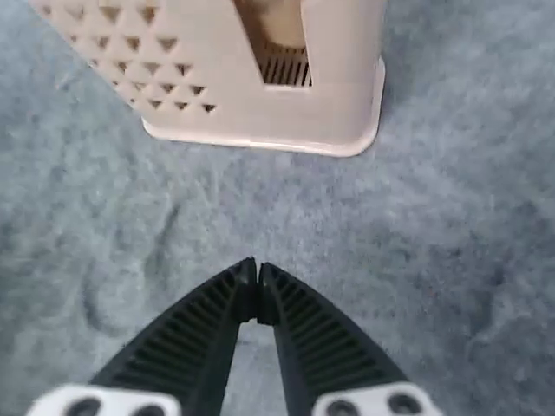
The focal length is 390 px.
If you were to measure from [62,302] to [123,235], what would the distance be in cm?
4.9

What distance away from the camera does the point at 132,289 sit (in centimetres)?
21.5

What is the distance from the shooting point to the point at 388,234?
0.195 m

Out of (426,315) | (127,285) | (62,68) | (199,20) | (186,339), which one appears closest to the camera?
(186,339)

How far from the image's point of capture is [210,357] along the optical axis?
3.51 inches

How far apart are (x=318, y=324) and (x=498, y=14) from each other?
211mm

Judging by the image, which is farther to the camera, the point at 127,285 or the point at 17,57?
the point at 17,57

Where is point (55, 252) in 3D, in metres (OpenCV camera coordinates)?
(-0.130, 0.029, 0.235)

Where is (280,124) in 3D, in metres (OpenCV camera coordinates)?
(0.004, -0.042, 0.208)

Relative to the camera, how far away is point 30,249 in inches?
9.46

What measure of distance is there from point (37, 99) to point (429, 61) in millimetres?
265

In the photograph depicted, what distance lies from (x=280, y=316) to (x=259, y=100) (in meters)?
0.119

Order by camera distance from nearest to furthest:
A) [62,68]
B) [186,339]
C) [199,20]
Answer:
[186,339] → [199,20] → [62,68]

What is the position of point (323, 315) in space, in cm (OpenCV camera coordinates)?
(1.3, 2.9, 10.3)

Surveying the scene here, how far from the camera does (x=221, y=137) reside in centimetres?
23.4

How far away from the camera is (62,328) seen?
0.710 feet

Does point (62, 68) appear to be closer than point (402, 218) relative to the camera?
No

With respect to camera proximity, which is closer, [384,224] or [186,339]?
[186,339]

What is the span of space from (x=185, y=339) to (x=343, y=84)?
12.2 centimetres

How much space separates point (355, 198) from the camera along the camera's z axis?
205mm

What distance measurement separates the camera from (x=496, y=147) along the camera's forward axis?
19.6 cm

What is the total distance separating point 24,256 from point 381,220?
21.0 cm

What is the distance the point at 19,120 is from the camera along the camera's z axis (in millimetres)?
283
